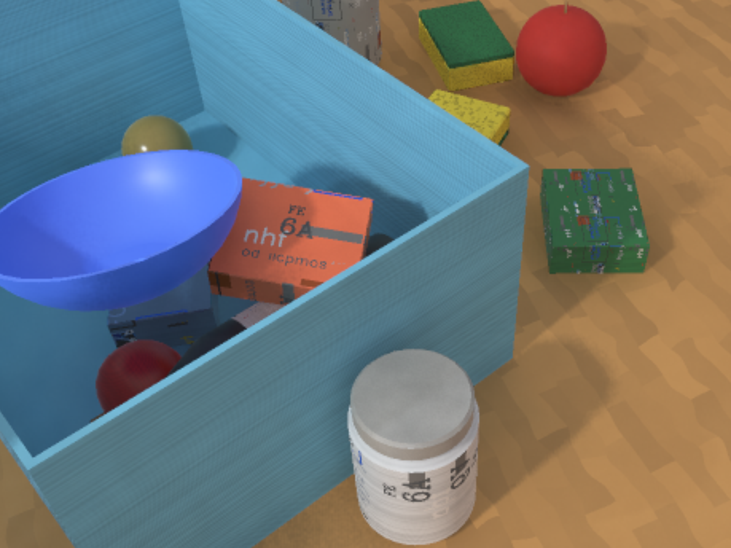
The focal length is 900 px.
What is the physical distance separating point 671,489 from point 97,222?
1.311 feet

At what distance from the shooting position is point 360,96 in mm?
612

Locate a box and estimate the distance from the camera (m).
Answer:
(593,222), 0.677 m

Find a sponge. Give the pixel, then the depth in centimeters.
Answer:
[465, 45], 85.4 centimeters

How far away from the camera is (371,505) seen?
0.513m

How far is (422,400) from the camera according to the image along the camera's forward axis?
47.6 cm

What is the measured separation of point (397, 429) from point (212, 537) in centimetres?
12.9

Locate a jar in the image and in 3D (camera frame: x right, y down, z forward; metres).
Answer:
(414, 445), at (0.025, 0.088, 0.457)

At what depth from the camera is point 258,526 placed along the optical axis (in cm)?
53.0

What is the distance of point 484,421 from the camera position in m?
0.591

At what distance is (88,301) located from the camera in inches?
19.10

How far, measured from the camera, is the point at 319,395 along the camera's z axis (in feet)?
1.628

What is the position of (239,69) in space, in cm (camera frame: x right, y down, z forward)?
(-10.0, -16.3, 74.6)

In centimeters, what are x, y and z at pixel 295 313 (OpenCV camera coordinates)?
(-3.4, 1.9, 44.4)

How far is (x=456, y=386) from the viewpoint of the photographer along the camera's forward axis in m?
0.481
